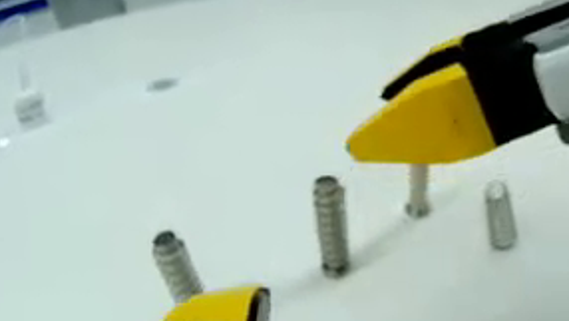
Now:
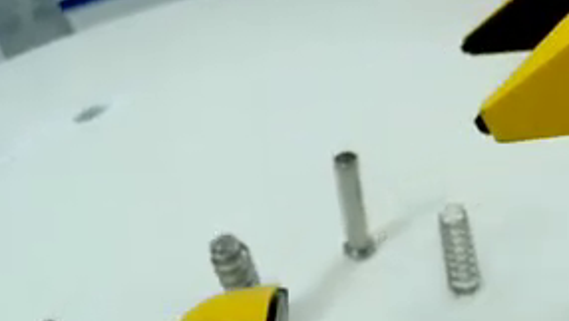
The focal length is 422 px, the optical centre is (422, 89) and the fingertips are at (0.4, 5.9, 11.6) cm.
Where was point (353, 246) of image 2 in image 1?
[413, 206]
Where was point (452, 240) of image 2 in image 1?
[494, 210]
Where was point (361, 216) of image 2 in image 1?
[426, 179]
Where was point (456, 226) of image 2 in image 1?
[498, 200]
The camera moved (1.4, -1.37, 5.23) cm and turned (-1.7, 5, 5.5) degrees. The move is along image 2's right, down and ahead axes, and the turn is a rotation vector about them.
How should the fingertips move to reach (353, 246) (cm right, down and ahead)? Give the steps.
Match in image 1: (413, 206)
Lens distortion: too large to triangulate
Estimated depth ≈ 20.2 cm
Right of the camera ≈ -3.5 cm
Down from the camera ≈ 7.9 cm
Offset = (right, down, depth) - fingertips = (-3.5, 7.9, 20.2) - (0.4, 5.9, 11.6) = (-3.9, 2.0, 8.6) cm
Between the fingers? no
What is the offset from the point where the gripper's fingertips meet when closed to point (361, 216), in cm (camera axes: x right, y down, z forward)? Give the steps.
Match in image 1: (426, 179)
Lens distortion: small
With the camera's turn undone = (426, 179) rotated by (1.7, -5, -5.5) degrees = (397, 167)
Parallax in y = 167 - 216 = -49 px
Pixels from centre = 167 - 89 = 78 px
Depth = (focal length * move down - pixels from centre * move ahead) / parallax = (422 * (-1.37) - 78 * 5.23) / (-49) = (-578.14 - 407.94) / (-49) = -986.08 / (-49) = 20.1 cm
Right of the camera ≈ -3.0 cm
Down from the camera ≈ 6.3 cm
Offset = (right, down, depth) - fingertips = (-3.0, 6.3, 20.1) - (0.4, 5.9, 11.6) = (-3.4, 0.4, 8.5) cm
Between the fingers? no
